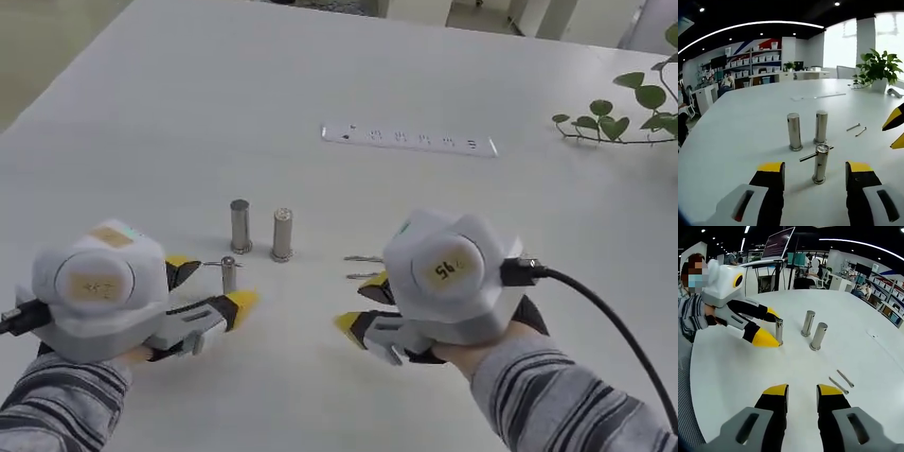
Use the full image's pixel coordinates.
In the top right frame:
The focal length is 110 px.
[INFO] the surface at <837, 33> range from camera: 2.89 meters.
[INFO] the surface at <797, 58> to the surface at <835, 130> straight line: 5.78 meters.
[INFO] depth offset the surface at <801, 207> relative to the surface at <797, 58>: -5.09 meters.
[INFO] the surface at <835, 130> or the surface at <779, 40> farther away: The surface at <779, 40>.
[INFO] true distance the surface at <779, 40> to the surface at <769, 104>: 5.61 meters.
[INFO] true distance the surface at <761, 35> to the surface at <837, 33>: 3.64 meters.
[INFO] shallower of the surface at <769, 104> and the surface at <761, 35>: The surface at <769, 104>.
